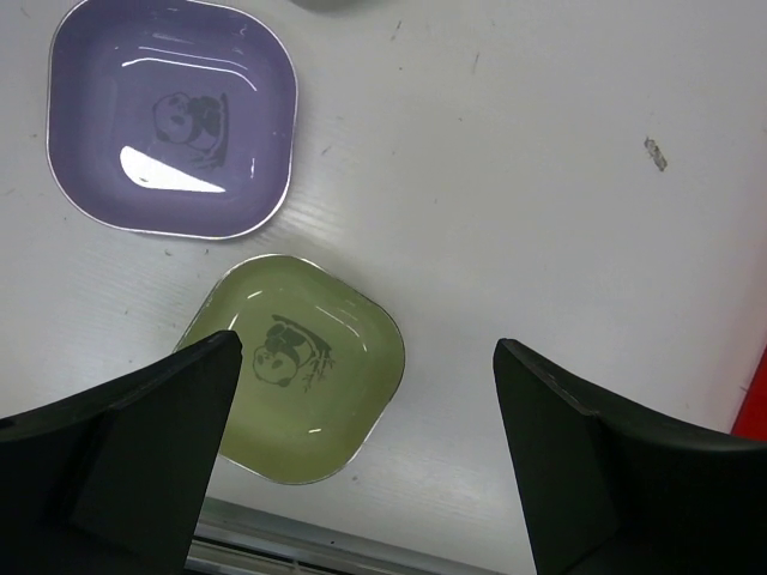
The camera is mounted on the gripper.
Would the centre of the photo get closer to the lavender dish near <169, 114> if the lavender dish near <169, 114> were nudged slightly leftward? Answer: no
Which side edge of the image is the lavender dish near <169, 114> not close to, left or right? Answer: right
